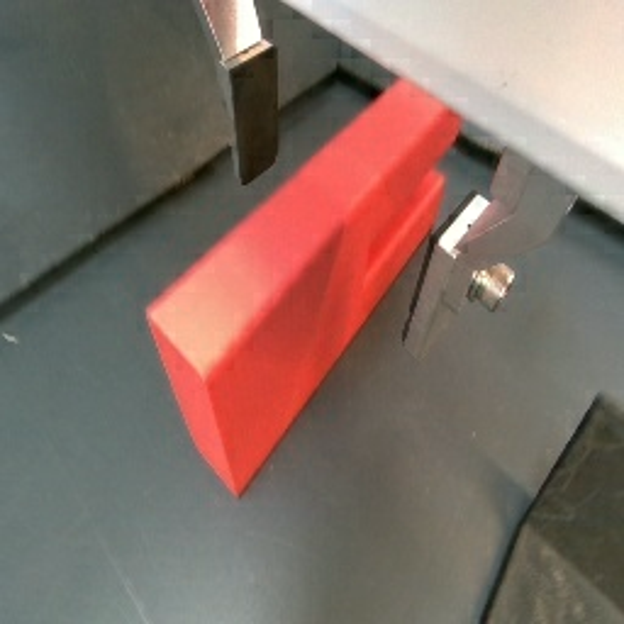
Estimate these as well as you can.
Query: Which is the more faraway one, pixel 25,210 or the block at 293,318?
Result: Pixel 25,210
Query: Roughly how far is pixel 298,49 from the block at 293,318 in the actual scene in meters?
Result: 0.201 metres
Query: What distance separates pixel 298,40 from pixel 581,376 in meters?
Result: 0.228 metres
